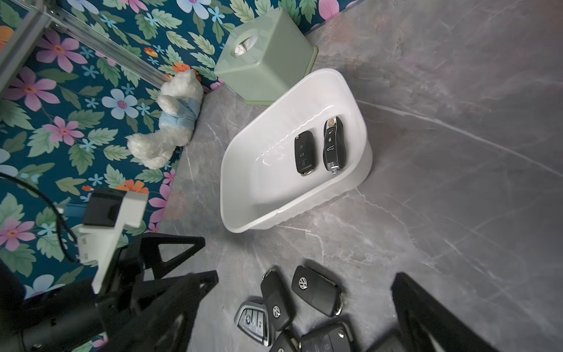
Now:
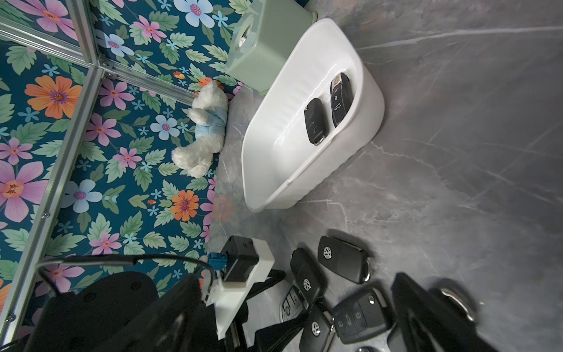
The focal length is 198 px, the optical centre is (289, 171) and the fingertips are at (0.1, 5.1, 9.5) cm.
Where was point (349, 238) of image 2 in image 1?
[324, 271]
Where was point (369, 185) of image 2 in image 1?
[348, 226]
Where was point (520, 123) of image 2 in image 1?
[471, 209]
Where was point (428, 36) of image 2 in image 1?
[414, 114]
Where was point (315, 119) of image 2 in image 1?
[306, 152]
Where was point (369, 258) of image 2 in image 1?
[342, 293]
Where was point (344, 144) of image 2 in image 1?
[335, 189]
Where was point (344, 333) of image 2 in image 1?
out of view
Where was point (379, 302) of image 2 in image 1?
[347, 336]
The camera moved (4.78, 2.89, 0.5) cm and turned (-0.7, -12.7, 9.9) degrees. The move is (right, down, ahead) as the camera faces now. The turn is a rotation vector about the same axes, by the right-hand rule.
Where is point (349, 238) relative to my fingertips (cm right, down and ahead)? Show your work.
Same point in image 1: (324, 271)
Lens distortion: small
Corrected for the turn = (324, 271) rotated by (0.7, 12.7, -9.9) degrees = (390, 264)
Disparity in x = 390 - 349 = 41 px
Pixels from centre = 390 - 289 = 101 px
Depth = (focal length * move right - pixels from centre * move ahead) / disparity = (198 * 4.78 - 101 * 0.5) / 41 = (946.44 - 50.5) / 41 = 895.94 / 41 = 21.9 cm
Right of the camera ~ 6.7 cm
Down from the camera ~ 6.9 cm
From the fingertips = (right, down, depth) - fingertips = (6.7, 6.9, 21.9) - (0.1, 5.1, 9.5) = (6.6, 1.8, 12.4) cm
Would the fingertips close on that exact spot? no
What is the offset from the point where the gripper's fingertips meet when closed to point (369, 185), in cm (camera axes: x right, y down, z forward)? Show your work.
Same point in image 1: (348, 226)
Lens distortion: small
Corrected for the turn = (348, 226) rotated by (0.7, 12.7, -9.9) degrees = (409, 213)
Disparity in x = 409 - 369 = 40 px
Pixels from centre = 409 - 289 = 120 px
Depth = (focal length * move right - pixels from centre * move ahead) / disparity = (198 * 4.78 - 120 * 0.5) / 40 = (946.44 - 60) / 40 = 886.44 / 40 = 22.2 cm
Right of the camera = (x - centre x) * depth / focal length = (369 - 289) * 22.2 / 198 = 9.0 cm
Down from the camera = (y - centre y) * depth / focal length = (185 - 171) * 22.2 / 198 = 1.6 cm
From the fingertips = (right, down, depth) - fingertips = (9.0, 1.6, 22.2) - (0.1, 5.1, 9.5) = (8.9, -3.5, 12.7) cm
Would the fingertips close on that exact spot? no
